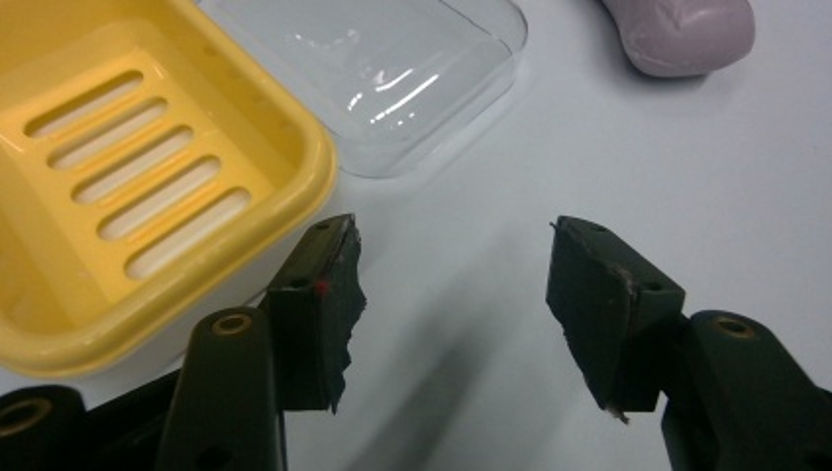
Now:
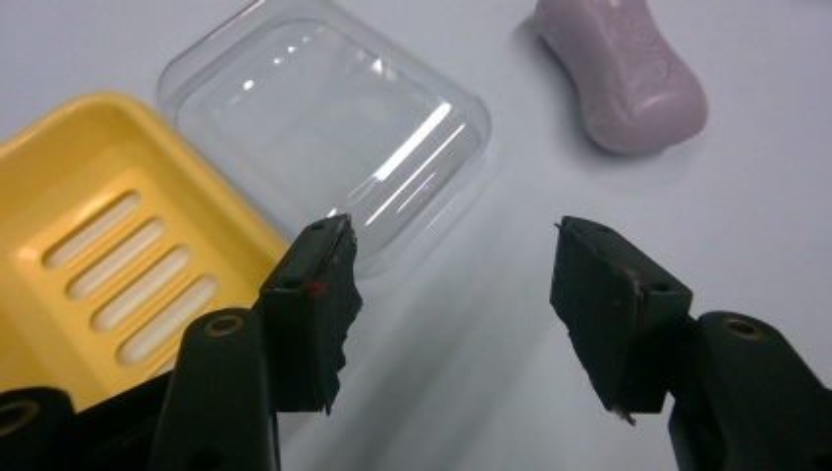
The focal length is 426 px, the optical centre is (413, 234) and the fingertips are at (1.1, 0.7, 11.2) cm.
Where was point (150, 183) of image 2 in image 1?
[157, 67]
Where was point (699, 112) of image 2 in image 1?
[748, 29]
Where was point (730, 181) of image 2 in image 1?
[776, 113]
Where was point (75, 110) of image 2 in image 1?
out of view
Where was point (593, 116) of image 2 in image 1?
[634, 31]
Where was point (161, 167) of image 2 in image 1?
[173, 49]
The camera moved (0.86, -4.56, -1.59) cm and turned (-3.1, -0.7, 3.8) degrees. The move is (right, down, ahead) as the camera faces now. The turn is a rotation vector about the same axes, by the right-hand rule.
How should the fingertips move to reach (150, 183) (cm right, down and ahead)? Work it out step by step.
Match in image 1: (157, 67)
Lens distortion: small
Without the rotation = (157, 67) rotated by (3.1, 0.7, -3.8) degrees = (147, 59)
Shift in y = 59 - 183 = -124 px
Pixels from centre = 59 - 234 = -175 px
Depth = (focal length · move down - pixels from centre · move ahead) / shift = (426 · (-4.56) - (-175) · (-1.59)) / (-124) = (-1942.56 - 278.25) / (-124) = -2220.81 / (-124) = 17.9 cm
Right of the camera ≈ -11.2 cm
Down from the camera ≈ -2.2 cm
From the fingertips = (right, down, depth) - fingertips = (-11.2, -2.2, 17.9) - (1.1, 0.7, 11.2) = (-12.3, -2.9, 6.7) cm
Between the fingers? no
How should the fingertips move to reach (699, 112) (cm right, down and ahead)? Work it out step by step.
Match in image 1: (748, 29)
Lens distortion: small
Without the rotation = (748, 29) rotated by (3.1, 0.7, -3.8) degrees = (751, -25)
Shift in y = -25 - 112 = -137 px
Pixels from centre = -25 - 234 = -259 px
Depth = (focal length · move down - pixels from centre · move ahead) / shift = (426 · (-4.56) - (-259) · (-1.59)) / (-137) = (-1942.56 - 411.81) / (-137) = -2354.37 / (-137) = 17.2 cm
Right of the camera ≈ 11.7 cm
Down from the camera ≈ -5.0 cm
From the fingertips = (right, down, depth) - fingertips = (11.7, -5.0, 17.2) - (1.1, 0.7, 11.2) = (10.6, -5.7, 6.0) cm
Between the fingers? no
